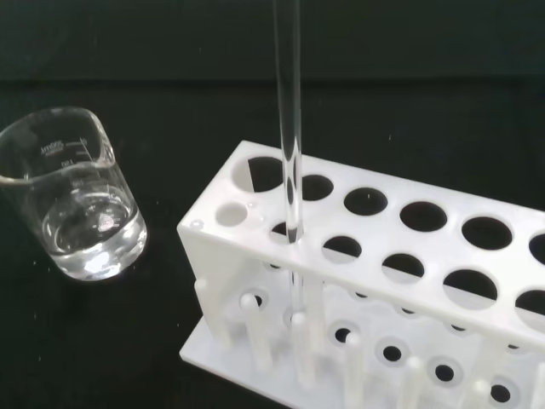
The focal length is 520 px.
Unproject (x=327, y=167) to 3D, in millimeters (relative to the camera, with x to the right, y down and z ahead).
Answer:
(28, -20, 278)

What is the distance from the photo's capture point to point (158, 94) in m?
0.495

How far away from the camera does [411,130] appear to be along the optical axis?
42.0cm

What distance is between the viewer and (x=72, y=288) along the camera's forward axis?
0.351 metres

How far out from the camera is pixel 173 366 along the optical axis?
30.5cm

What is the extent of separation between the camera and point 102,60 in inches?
21.57

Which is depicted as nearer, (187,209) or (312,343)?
(312,343)

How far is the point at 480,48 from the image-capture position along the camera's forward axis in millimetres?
486

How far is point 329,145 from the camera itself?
1.377 ft

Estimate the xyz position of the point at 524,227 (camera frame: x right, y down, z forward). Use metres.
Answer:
(0.112, 0.010, 0.236)

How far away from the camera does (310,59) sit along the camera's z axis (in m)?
0.506

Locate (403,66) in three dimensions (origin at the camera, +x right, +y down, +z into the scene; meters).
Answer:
(0.118, -0.127, 0.481)

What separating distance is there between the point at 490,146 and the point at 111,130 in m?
0.316

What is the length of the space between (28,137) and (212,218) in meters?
0.147

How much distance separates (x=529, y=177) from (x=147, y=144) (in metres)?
0.300

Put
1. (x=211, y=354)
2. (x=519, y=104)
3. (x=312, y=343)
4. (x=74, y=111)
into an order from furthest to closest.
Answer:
(x=519, y=104) → (x=74, y=111) → (x=211, y=354) → (x=312, y=343)

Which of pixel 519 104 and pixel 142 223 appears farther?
pixel 519 104

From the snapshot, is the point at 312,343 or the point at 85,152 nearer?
the point at 312,343

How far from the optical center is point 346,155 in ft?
1.343

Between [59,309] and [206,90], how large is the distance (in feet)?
0.798

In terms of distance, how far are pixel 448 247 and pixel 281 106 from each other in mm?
104

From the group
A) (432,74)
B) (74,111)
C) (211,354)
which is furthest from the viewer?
(432,74)

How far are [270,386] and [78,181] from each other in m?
0.156
